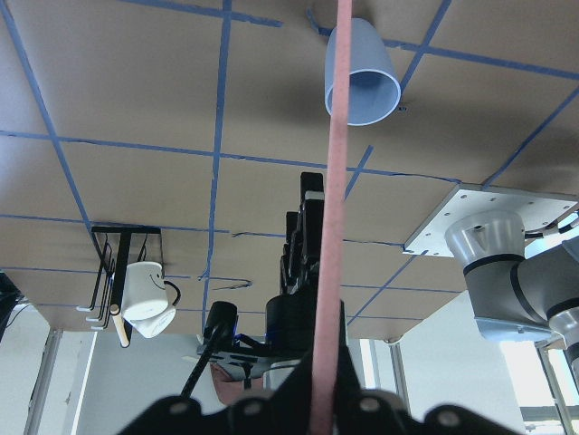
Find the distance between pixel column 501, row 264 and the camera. Approximately 771 mm.
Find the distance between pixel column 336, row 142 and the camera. Approximately 142 mm.
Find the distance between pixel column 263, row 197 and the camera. Approximately 763 mm.
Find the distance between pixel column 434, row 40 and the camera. Approximately 502 mm.
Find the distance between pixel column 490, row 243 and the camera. Approximately 797 mm.
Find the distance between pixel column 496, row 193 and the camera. Approximately 759 mm.
